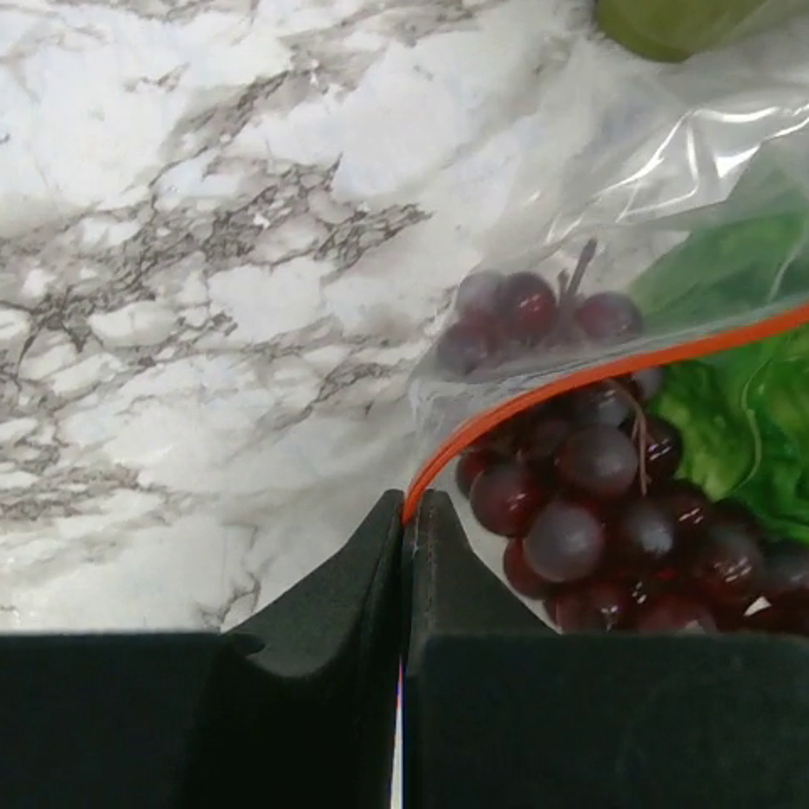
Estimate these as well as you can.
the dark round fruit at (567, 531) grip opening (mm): 19
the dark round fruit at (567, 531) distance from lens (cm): 18.7
